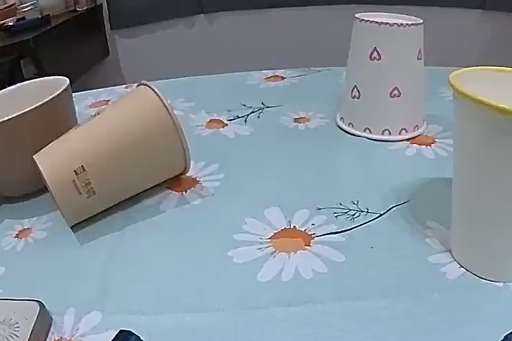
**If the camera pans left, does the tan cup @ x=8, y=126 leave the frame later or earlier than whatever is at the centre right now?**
later

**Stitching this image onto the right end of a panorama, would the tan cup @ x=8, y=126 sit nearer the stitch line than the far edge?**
yes

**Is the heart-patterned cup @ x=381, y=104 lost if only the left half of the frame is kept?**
yes

